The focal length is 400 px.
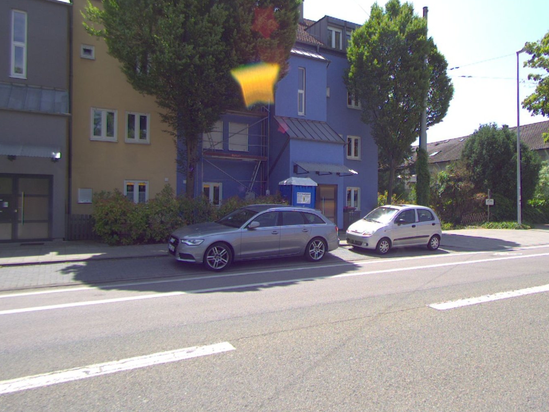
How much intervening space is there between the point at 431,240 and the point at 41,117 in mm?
13467

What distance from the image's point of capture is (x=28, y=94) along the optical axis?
1368 centimetres

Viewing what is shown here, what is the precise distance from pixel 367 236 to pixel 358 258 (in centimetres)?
121

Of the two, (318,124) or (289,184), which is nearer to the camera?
(289,184)

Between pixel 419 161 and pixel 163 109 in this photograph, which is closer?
pixel 163 109

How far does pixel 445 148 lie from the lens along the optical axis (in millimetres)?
51763

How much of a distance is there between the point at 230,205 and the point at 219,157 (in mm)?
4825

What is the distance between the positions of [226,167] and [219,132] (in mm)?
1535

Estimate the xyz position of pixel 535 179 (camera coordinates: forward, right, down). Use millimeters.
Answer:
(29437, 19664, -1954)

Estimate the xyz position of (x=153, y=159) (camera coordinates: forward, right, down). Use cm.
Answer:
(1720, -504, -189)

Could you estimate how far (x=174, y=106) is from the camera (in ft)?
49.0

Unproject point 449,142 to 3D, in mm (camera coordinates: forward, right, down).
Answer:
(54106, 24083, -8443)

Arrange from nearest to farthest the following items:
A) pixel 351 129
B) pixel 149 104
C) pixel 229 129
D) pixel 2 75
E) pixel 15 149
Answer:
1. pixel 15 149
2. pixel 2 75
3. pixel 149 104
4. pixel 229 129
5. pixel 351 129

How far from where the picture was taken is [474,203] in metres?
27.6

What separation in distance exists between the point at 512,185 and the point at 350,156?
12083mm

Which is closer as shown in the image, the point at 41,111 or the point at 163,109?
the point at 41,111

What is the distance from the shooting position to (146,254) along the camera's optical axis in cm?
1116

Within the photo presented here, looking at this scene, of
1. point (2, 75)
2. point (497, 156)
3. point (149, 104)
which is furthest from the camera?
point (497, 156)

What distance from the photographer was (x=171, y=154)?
17513mm

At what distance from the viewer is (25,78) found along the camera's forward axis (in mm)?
14162

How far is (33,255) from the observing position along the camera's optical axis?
10624mm

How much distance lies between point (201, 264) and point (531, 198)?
2705 cm

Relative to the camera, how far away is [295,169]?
17.4 meters
